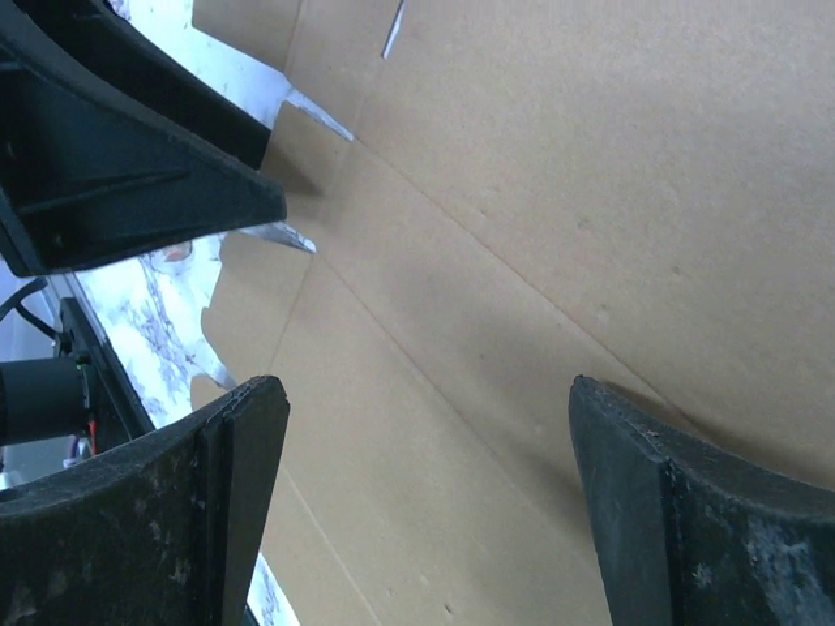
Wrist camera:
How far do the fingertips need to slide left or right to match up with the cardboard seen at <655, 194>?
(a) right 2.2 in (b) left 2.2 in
a
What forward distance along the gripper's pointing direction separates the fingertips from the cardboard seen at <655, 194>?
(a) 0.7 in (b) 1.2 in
b
